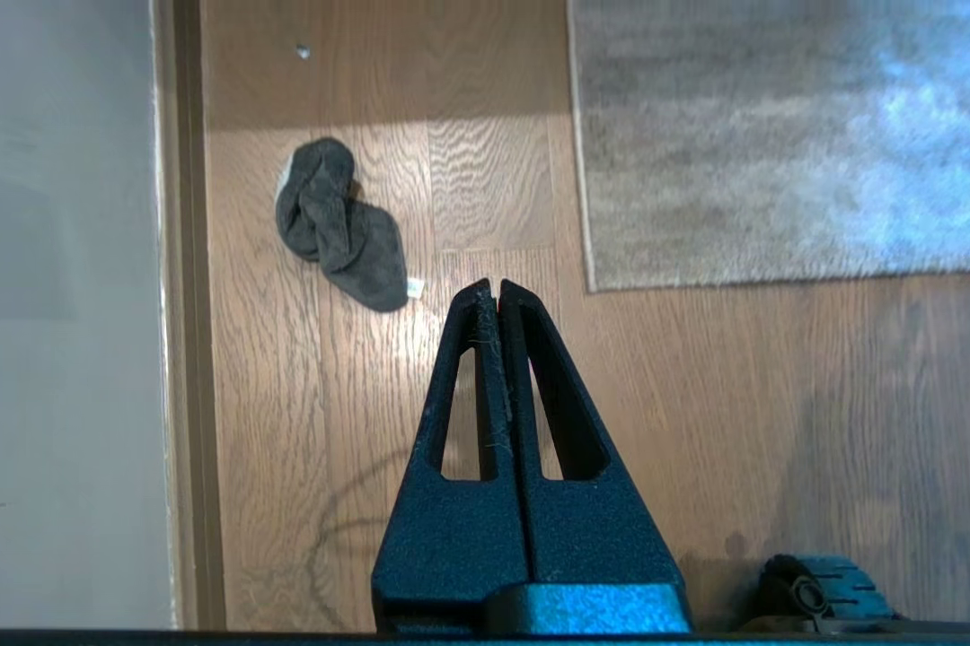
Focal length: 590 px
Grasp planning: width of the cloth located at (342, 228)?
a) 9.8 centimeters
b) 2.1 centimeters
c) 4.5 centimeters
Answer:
a)
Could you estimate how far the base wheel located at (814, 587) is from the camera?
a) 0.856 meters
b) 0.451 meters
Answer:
b)
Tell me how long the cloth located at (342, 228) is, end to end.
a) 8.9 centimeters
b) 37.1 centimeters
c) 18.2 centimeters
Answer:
c)
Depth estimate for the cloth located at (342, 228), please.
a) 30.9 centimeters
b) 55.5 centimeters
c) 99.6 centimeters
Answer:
b)
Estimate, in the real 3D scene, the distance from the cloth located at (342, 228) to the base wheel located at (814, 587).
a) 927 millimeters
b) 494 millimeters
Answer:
b)
